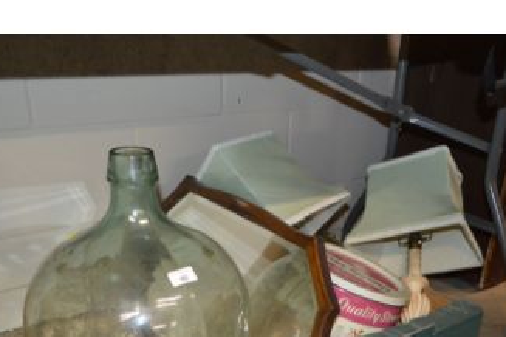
Out of the white lampshade located at (271,181) and the red and white tin, which one is the farther away? -> the white lampshade
If I'm looking through this camera, how far away is the green glass carboy? Give it in feet. -> 4.6 feet
